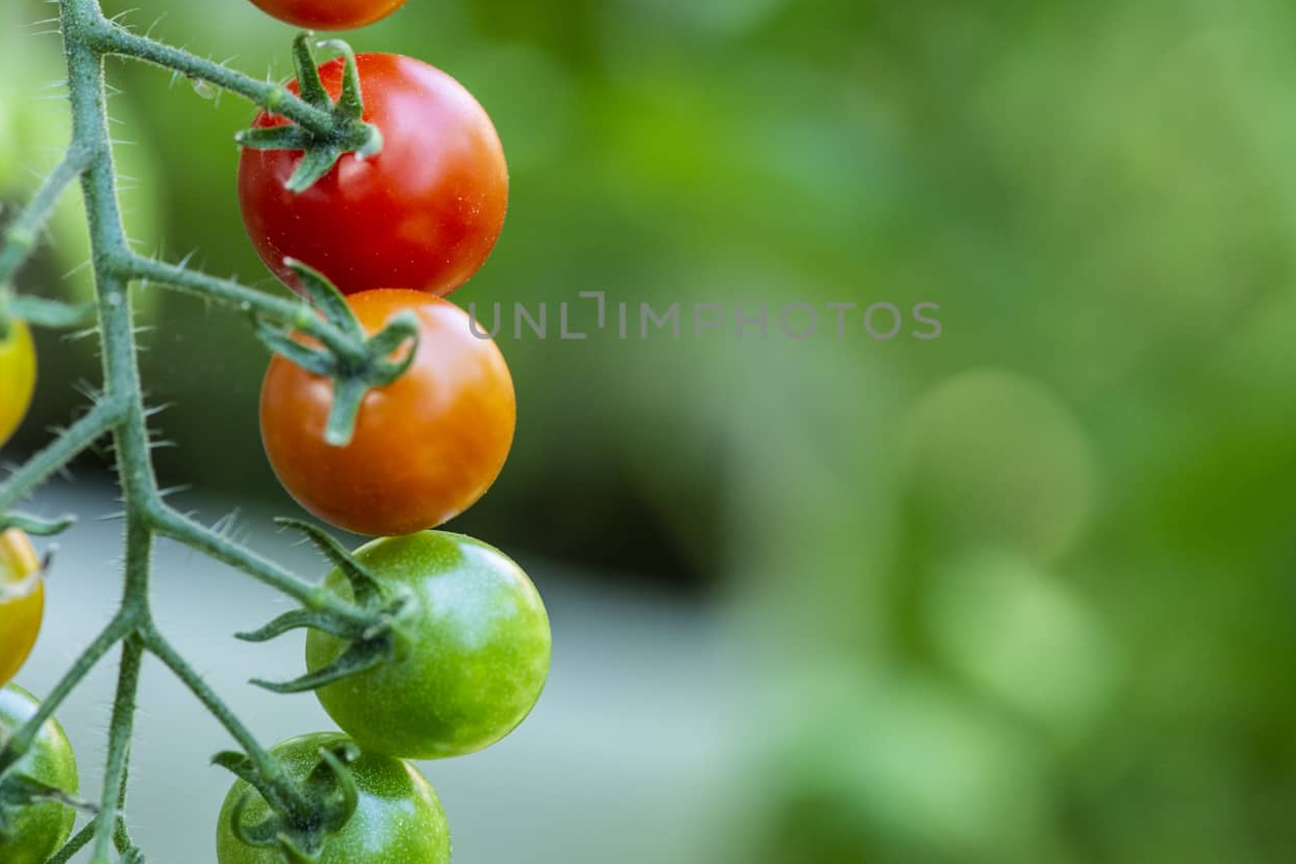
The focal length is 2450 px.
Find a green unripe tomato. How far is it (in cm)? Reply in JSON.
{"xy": [443, 650], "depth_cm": 24.8}
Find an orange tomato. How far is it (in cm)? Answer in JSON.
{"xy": [396, 424], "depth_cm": 24.0}
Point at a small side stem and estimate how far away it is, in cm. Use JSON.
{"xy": [240, 301], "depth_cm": 21.5}
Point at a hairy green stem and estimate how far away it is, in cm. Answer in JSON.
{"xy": [219, 77], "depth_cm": 22.2}
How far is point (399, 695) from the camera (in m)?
0.25
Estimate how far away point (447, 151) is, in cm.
26.1
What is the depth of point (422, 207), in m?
0.26
